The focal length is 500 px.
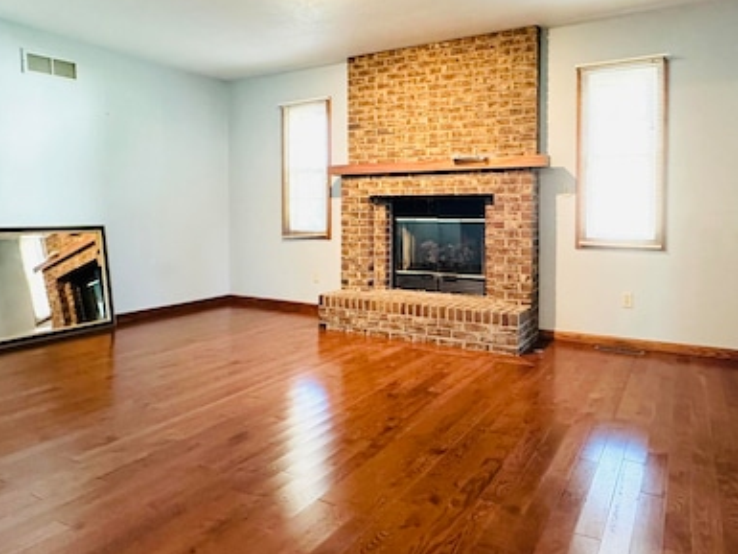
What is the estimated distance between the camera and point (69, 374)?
3.84m

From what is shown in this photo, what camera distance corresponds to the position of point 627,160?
365 centimetres

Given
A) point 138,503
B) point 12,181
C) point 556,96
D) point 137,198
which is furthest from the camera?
point 137,198

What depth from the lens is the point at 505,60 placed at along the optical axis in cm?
403

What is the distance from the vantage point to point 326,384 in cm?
335

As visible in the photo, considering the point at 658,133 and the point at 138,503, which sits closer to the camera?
the point at 138,503

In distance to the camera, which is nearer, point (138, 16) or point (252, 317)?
point (138, 16)

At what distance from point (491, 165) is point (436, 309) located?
1.30 m

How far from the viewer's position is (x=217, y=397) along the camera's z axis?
321cm

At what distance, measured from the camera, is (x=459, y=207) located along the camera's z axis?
4.58 meters

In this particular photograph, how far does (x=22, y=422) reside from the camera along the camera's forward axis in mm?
3008

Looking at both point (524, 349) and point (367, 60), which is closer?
point (524, 349)

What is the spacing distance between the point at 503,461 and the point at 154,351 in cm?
309

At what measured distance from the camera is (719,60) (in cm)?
318

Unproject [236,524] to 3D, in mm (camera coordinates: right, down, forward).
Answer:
(-429, 838, 1928)

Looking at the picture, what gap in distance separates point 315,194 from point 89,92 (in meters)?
2.26

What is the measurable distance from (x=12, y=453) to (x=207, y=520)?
1220mm

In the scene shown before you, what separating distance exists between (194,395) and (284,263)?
2.84m

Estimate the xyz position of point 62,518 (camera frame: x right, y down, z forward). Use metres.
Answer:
(-1.05, 0.83, 2.06)

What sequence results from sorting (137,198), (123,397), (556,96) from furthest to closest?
1. (137,198)
2. (556,96)
3. (123,397)

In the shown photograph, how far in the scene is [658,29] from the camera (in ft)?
11.1

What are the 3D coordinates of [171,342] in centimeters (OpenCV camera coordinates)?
(-160, 51, 464)

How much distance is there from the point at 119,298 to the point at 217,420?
3110mm
